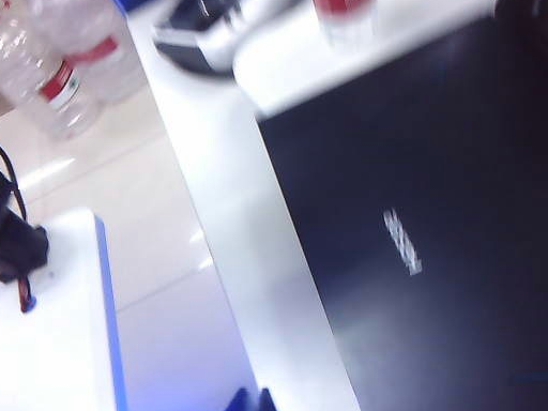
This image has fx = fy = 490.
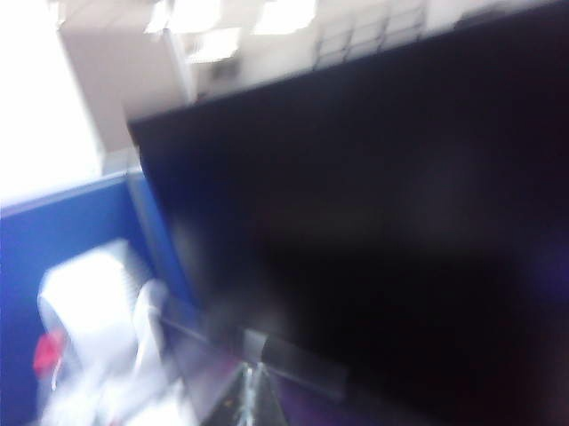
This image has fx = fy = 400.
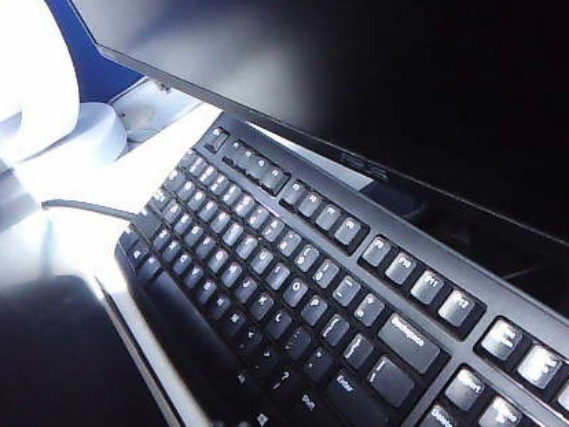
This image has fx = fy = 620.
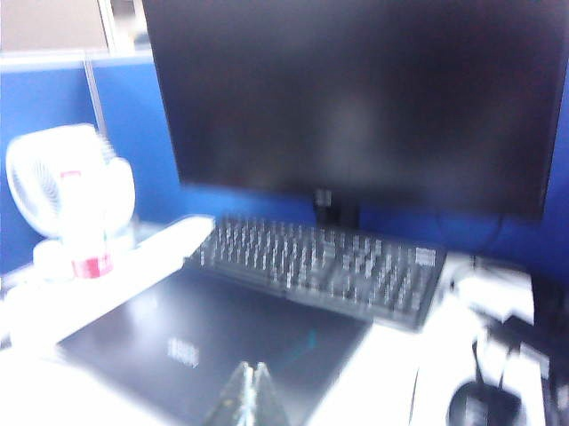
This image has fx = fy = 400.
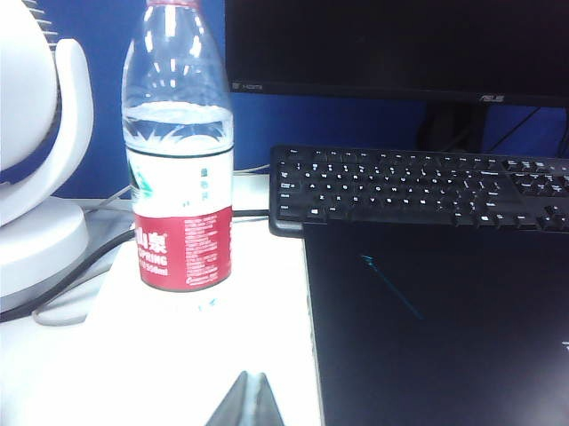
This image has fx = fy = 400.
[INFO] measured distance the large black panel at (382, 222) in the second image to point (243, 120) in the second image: 6.6 inches.
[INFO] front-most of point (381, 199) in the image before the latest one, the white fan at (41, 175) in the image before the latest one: Point (381, 199) in the image before the latest one.
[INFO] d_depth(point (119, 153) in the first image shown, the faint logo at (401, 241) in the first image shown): 67.9 inches.
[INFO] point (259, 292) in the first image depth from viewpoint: 17.6 inches.
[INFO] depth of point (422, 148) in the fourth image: 22.1 inches.
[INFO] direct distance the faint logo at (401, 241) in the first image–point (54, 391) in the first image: 13.9 inches.
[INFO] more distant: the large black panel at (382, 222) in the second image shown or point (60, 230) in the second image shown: Point (60, 230) in the second image shown.
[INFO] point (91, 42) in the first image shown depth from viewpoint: 78.0 inches.
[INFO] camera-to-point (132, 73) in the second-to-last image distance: 36.5 inches.
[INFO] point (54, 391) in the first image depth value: 18.5 inches.
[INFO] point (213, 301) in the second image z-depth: 23.2 inches.
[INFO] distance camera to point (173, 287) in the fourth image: 25.1 inches.
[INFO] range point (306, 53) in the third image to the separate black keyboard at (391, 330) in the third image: 5.7 inches.
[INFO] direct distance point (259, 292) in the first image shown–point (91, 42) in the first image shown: 72.5 inches.
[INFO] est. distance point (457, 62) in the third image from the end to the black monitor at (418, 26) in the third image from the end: 0.6 inches.
